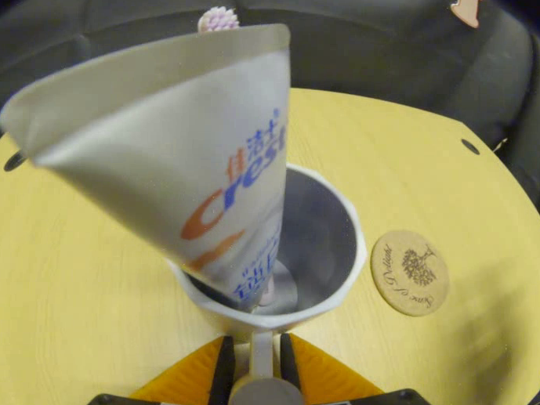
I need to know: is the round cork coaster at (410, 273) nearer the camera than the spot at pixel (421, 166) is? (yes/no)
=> yes
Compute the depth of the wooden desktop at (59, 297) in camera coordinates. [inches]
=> 5.5 inches or so.
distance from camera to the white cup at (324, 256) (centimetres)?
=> Looks like 13.2 centimetres.
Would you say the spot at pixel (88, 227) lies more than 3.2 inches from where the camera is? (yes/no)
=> yes
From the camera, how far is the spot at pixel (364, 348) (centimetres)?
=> The camera is 14.6 centimetres from the spot at pixel (364, 348).
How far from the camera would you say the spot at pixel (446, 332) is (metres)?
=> Its depth is about 0.154 metres.
